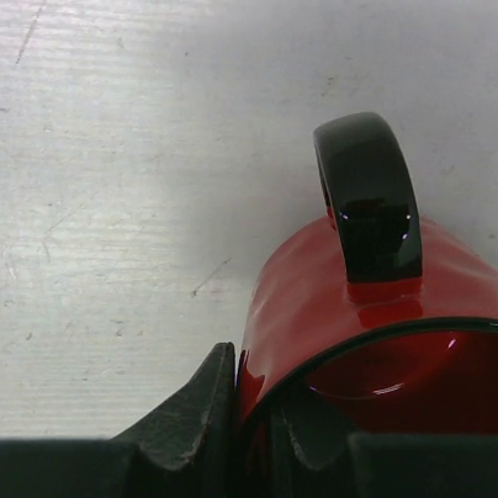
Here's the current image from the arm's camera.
Question: how far away is the red mug from the camera in this shot
(in cm)
Answer: It's roughly 9.1 cm from the lens.

Question: how big is the handle located at [366, 185] lengthwise
(in cm)
Answer: Best guess, 3.2 cm.

Question: the handle located at [366, 185], width
(in cm)
Answer: I'd estimate 1.5 cm.

Question: How far away does the handle located at [366, 185] sit from the point where this was shot, in cm?
Answer: It's 8.6 cm away.

